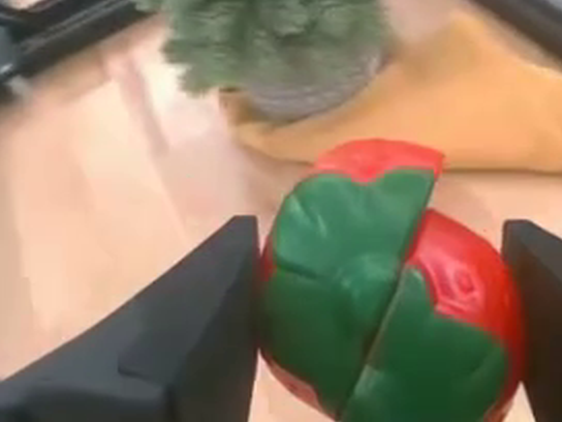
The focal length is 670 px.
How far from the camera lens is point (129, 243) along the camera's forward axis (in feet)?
1.313

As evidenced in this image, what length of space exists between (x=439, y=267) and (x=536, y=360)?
20 mm

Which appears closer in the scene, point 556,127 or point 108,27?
point 556,127

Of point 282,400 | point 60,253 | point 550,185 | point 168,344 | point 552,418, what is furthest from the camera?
point 60,253

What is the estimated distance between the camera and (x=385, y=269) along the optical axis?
0.278 ft

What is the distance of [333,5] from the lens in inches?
12.43

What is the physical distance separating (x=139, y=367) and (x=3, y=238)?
1.326ft

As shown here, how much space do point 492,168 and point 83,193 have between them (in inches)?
10.06

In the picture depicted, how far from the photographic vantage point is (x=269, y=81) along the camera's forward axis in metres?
0.358

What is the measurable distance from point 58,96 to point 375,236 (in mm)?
474

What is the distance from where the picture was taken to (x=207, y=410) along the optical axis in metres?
0.076

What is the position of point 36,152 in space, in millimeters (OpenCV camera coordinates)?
(-172, -43, 479)

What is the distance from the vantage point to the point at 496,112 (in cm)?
34.1

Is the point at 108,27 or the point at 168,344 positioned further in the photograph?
the point at 108,27

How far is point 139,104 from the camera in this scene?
47.8 cm

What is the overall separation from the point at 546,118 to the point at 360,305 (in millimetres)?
279

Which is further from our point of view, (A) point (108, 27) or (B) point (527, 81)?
(A) point (108, 27)

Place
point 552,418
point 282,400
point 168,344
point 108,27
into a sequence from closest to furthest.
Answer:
point 168,344 < point 552,418 < point 282,400 < point 108,27

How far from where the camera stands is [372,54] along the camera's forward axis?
376 millimetres

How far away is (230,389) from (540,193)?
0.288 metres

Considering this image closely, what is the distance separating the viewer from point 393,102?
378 millimetres

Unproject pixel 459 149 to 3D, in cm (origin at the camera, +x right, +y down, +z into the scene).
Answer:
(9.6, -3.3, 35.1)

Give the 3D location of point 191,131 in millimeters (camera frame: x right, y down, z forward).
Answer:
(-59, -54, 445)
